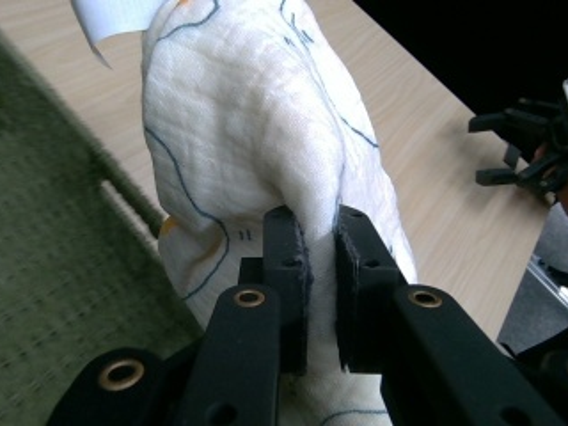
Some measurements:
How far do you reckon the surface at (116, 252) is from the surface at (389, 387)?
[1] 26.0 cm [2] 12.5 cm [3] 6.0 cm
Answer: [1]
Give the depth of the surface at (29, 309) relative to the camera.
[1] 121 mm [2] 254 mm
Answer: [2]
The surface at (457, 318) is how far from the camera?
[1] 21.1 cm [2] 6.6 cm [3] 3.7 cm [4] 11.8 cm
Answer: [2]
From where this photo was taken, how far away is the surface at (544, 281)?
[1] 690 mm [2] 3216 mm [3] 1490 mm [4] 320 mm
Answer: [3]
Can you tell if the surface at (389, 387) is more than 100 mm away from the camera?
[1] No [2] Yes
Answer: [1]
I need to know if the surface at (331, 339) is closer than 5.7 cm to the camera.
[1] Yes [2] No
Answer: [2]
